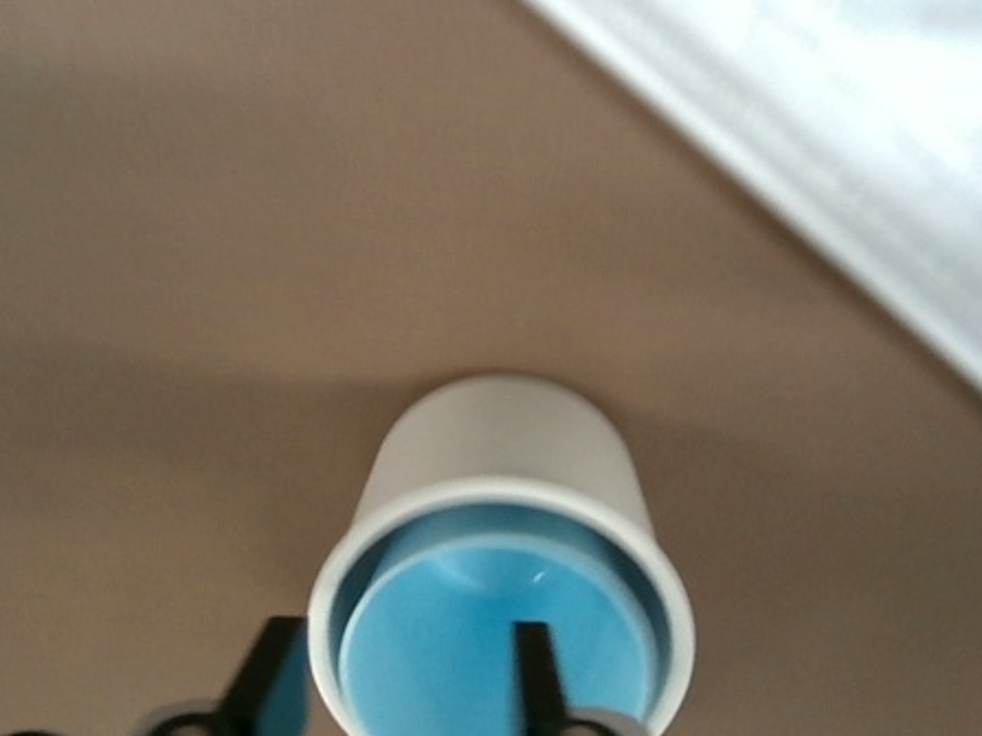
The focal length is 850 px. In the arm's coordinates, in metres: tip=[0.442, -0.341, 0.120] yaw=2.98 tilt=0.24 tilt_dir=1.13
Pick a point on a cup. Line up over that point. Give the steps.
Cup: at (499, 515)
Where the gripper would land: (452, 441)
Offset right in the image ≈ 0.017 m
Offset up in the image ≈ 0.016 m (measured in the arm's xy plane; from this camera angle, the point appears below the landing spot)
Image right, in the arm's axes = (cos(yaw), sin(yaw)) = (cos(2.98), sin(2.98)) = (-0.987, 0.161)
Image up, in the arm's axes = (-sin(yaw), cos(yaw)) = (-0.161, -0.987)
Move = offset right × image right + offset up × image up = 0.017 × (-0.987, 0.161) + 0.016 × (-0.161, -0.987) = (-0.019, -0.013) m
Target = tip + move = (0.442, -0.341) + (-0.019, -0.013) = (0.423, -0.354) m
Length of the move = √((-0.019)² + (-0.013)²) = 0.023 m
Lined up before moving (within 0.02 m)? 0.023 ≥ 0.02, so no
